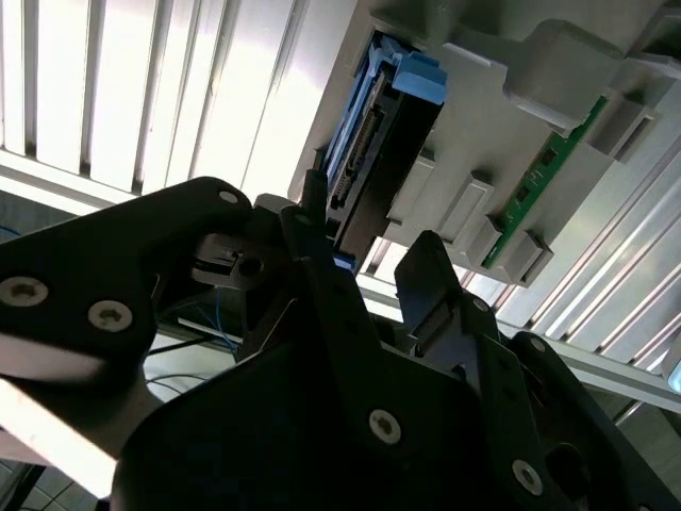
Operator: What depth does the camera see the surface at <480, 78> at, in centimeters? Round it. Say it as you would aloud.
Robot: Twenty-seven centimetres.
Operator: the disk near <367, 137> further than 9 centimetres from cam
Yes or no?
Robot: Yes.
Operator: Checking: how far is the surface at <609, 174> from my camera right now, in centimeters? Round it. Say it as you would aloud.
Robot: Thirty-one centimetres.
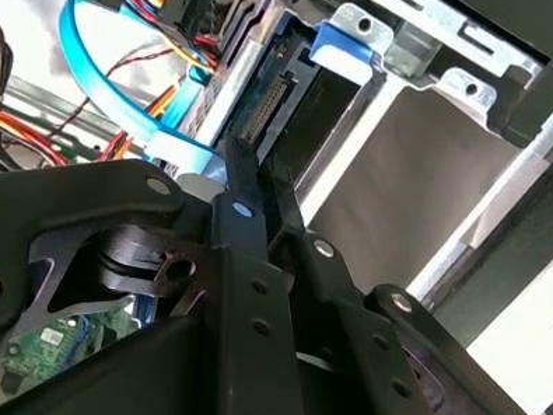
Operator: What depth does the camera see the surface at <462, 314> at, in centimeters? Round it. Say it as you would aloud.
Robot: Eighteen centimetres.
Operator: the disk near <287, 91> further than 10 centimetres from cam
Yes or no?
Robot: Yes.
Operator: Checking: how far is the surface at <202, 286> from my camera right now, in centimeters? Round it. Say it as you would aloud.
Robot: Ten centimetres.
